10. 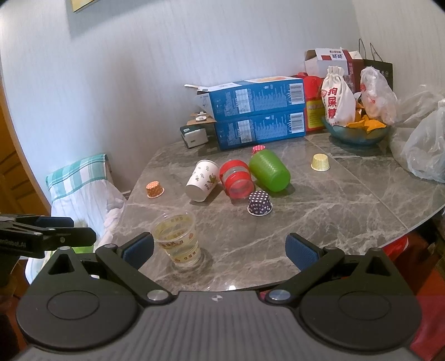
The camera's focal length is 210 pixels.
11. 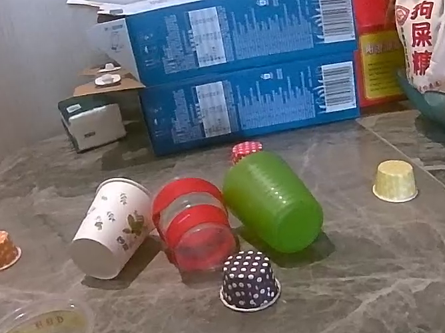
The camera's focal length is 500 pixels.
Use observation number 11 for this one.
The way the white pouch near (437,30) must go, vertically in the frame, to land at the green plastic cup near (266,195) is down.
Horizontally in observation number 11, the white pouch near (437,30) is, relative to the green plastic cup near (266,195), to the right.
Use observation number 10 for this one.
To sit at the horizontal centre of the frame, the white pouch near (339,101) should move left.
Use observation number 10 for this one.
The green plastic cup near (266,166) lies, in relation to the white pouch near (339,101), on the left side of it in the image.
